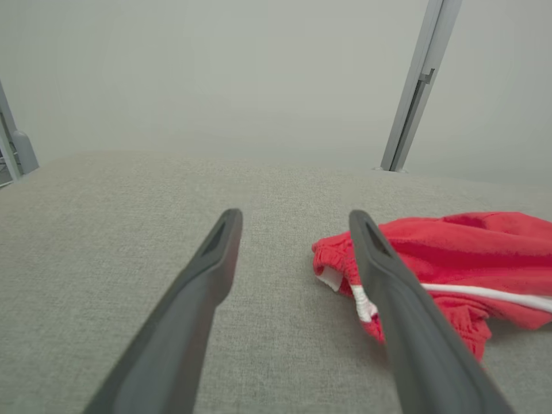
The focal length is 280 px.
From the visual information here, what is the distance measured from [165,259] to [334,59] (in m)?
0.581

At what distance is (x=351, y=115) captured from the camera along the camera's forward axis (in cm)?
69.2

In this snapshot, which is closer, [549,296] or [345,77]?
[549,296]

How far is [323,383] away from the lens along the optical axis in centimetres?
17.7

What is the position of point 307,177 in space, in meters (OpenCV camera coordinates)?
(0.046, -0.042, 0.405)

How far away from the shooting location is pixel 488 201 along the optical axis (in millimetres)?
371

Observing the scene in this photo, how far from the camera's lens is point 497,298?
0.180 metres

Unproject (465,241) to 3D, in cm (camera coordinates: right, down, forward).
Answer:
(14.2, 2.6, 19.9)

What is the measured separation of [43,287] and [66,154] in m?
0.767

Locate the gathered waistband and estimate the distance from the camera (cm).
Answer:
(333, 258), 21.1 cm

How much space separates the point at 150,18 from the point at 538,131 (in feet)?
3.258

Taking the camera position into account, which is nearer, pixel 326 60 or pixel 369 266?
pixel 369 266

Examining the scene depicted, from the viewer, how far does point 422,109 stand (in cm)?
67.0

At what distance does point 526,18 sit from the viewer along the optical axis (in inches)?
20.88

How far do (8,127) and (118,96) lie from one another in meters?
0.365

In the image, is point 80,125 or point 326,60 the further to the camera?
point 80,125

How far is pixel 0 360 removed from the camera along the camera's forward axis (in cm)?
18.3

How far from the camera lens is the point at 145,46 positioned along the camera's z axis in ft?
2.143
